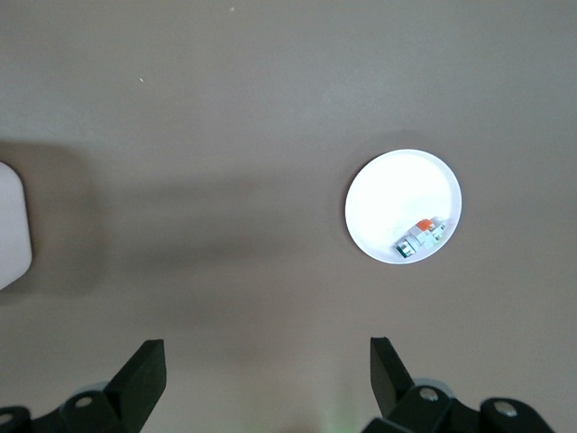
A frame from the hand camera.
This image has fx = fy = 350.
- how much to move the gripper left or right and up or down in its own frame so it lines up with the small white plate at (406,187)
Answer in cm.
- 19.8cm right, then 6.3cm up
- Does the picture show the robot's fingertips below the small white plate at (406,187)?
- yes
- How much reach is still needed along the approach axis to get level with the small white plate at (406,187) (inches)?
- 15.6in
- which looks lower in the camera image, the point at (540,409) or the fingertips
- the point at (540,409)
